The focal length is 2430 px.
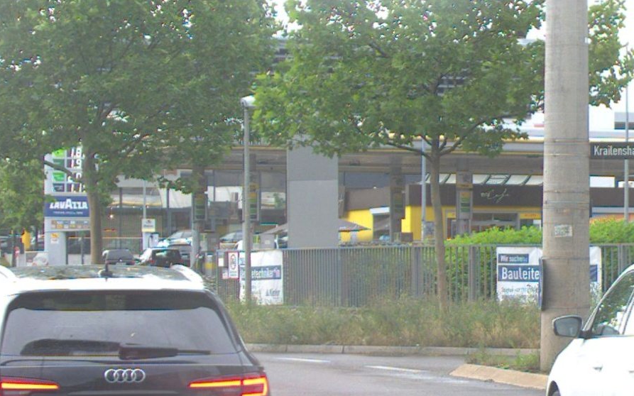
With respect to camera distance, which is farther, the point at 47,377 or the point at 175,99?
the point at 175,99

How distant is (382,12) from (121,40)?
814cm

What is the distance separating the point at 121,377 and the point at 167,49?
33272mm

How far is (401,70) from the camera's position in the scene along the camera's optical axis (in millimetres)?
37658

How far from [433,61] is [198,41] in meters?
10.0

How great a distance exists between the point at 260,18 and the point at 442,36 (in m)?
8.48

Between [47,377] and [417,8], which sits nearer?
[47,377]

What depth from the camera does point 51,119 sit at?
4654 cm

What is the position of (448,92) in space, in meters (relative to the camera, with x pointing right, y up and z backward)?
(1.98, 1.58, -36.86)

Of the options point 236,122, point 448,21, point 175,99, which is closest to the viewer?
point 448,21

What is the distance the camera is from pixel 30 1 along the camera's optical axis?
43.4m

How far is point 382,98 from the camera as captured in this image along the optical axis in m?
38.3

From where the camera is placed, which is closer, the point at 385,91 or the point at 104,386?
the point at 104,386

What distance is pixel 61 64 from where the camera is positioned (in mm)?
43589

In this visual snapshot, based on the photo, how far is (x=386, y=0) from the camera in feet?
120

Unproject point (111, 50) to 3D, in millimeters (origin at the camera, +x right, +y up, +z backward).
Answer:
(-3726, 2672, -44586)

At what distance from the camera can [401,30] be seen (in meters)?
36.9

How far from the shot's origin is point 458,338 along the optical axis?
35.8 metres

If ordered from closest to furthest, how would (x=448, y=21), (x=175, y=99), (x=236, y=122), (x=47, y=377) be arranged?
(x=47, y=377) < (x=448, y=21) < (x=236, y=122) < (x=175, y=99)

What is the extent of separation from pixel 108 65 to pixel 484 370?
16446 mm

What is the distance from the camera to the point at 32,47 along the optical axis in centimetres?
4316

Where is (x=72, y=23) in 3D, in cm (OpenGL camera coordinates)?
(-421, 300, -4234)

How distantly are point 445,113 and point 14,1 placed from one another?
9.96 metres
